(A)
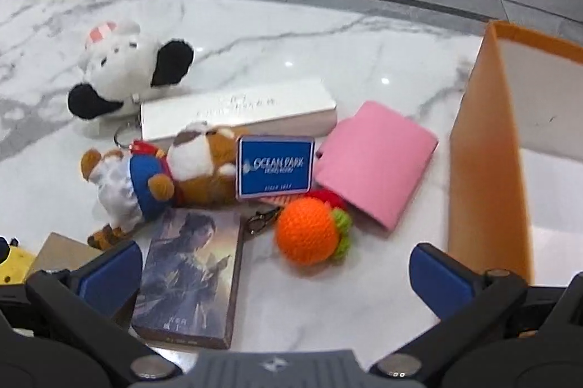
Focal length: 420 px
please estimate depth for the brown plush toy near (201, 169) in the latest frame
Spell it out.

Twenty-six centimetres

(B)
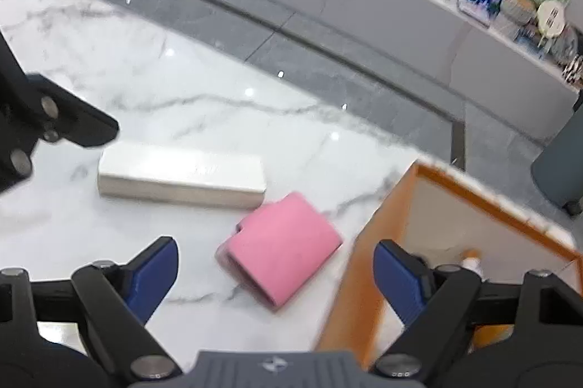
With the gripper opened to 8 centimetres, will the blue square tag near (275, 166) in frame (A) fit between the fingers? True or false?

True

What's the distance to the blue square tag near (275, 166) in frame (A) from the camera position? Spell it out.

Twenty-six centimetres

